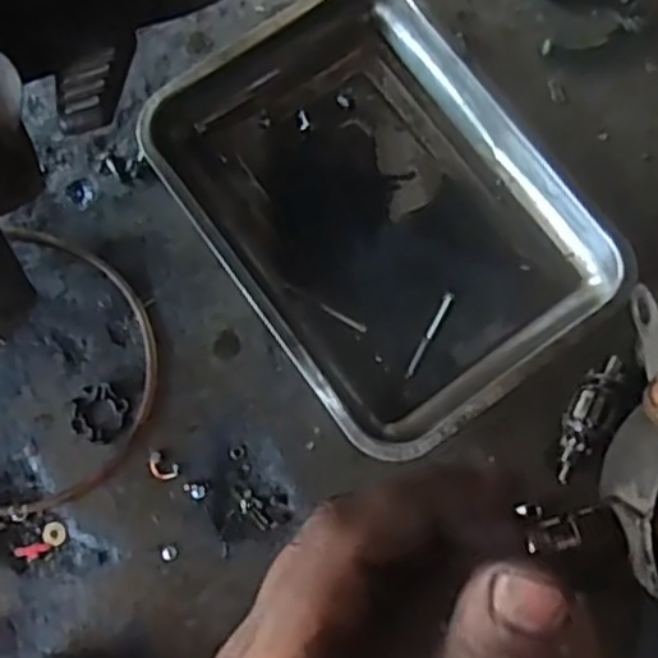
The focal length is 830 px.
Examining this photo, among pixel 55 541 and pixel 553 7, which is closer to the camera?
pixel 55 541

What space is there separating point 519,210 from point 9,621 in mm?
493

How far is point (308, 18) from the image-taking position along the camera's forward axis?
2.255 feet

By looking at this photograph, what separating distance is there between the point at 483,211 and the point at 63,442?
1.225 feet

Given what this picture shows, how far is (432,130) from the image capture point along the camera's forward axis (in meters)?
0.684

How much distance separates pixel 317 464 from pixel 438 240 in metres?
0.201

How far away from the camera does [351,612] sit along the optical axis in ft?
0.612

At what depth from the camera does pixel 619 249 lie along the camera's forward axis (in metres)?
0.641

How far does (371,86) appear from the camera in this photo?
689 millimetres

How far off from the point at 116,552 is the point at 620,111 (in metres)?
0.537

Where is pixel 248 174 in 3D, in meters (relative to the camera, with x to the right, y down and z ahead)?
(-0.065, -0.125, 0.669)

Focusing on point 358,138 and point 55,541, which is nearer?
point 55,541

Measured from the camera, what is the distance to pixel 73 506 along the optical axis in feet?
2.026

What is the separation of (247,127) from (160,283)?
0.481 feet

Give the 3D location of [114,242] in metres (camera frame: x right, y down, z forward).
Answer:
(-0.172, -0.070, 0.662)

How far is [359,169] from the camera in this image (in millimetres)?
681

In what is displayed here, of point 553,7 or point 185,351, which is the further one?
point 553,7

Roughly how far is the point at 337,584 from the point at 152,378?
46.8 centimetres

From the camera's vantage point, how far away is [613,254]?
2.103 feet

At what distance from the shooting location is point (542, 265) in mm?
658

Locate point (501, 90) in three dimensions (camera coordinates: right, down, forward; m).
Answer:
(0.144, -0.200, 0.699)
